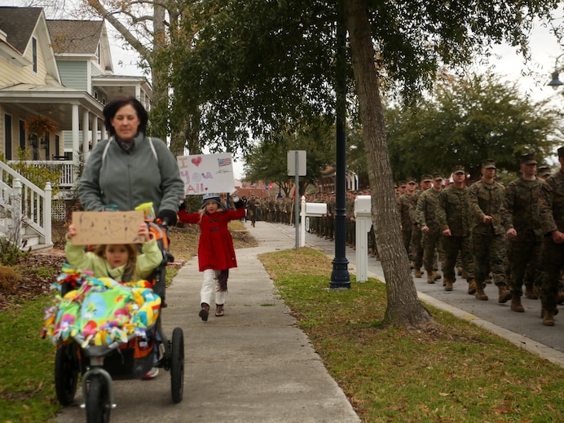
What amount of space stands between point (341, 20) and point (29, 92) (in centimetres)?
1661

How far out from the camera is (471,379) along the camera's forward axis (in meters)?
5.50

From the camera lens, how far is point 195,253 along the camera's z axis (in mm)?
19025

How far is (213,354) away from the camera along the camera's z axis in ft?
21.4

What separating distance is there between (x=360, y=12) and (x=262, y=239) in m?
19.9

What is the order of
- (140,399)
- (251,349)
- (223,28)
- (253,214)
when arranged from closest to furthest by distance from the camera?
(140,399) → (251,349) → (223,28) → (253,214)

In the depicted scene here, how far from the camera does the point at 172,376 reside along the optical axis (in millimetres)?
4794

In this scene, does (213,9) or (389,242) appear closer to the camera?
(389,242)

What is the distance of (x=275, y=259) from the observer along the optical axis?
16.9m

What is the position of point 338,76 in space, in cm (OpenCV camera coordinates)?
(82, -195, 985)

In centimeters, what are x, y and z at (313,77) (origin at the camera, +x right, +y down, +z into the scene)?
(47, -200, 1016)

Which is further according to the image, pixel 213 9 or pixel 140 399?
pixel 213 9

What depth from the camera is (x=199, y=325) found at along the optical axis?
8.06 m

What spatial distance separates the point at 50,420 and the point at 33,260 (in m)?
8.44

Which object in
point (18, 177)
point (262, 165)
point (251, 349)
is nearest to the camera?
point (251, 349)

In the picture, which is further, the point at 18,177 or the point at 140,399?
the point at 18,177

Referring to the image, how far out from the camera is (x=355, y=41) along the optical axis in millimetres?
7717

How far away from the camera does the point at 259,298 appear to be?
1035 cm

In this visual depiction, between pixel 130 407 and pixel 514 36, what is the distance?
7.01m

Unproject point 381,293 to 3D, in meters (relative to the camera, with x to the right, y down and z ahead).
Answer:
(1.58, 1.29, 10.77)

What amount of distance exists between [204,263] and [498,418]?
4.51 metres

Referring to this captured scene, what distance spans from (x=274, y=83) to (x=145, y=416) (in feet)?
20.2

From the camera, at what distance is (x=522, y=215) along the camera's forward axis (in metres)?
9.84
